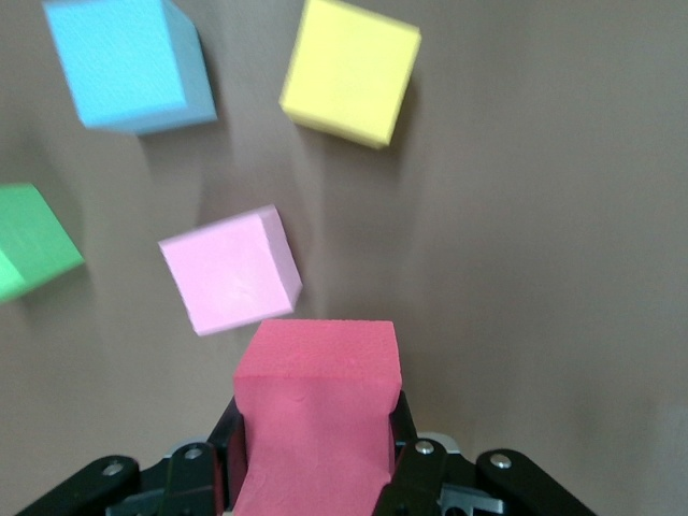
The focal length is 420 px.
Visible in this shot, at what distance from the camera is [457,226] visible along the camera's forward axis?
0.302m

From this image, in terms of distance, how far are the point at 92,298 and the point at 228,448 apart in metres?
0.247

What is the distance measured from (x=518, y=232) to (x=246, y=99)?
21.5 centimetres

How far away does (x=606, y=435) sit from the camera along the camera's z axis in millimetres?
344

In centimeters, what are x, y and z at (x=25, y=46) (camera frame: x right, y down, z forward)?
(-21.2, -14.1, 27.3)

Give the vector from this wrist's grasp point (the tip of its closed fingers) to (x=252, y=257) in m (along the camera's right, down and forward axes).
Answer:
(-0.045, -0.061, 0.083)

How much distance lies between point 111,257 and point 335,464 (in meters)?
0.248

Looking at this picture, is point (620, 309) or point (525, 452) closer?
point (620, 309)

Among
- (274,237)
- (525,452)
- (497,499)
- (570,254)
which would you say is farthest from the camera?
(525,452)

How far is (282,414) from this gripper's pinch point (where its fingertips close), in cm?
3.1

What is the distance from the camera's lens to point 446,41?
274 mm

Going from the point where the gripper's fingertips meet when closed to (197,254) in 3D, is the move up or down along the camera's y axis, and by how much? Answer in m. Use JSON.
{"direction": "up", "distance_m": 0.063}

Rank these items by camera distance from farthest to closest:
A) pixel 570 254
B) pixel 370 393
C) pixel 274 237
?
pixel 570 254 → pixel 274 237 → pixel 370 393

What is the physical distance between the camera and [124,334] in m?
0.317

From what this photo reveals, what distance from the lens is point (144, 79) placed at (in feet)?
0.743

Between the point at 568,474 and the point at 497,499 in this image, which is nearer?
the point at 497,499

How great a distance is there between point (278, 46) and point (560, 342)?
30.1 cm

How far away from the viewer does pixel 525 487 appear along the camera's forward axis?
9.5 cm

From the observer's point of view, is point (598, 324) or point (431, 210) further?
point (598, 324)

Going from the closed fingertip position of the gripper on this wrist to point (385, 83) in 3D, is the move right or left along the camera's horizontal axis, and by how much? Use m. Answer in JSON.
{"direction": "right", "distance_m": 0.031}

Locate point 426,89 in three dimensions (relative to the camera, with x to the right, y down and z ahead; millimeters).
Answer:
(54, -115, 280)

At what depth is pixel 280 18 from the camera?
270 mm

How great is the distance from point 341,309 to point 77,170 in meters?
0.212

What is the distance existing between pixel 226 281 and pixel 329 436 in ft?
0.455

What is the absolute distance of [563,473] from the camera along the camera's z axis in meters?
0.352

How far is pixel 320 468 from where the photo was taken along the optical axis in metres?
0.139

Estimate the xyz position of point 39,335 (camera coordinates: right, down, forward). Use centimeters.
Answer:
(-23.6, 5.9, 31.6)
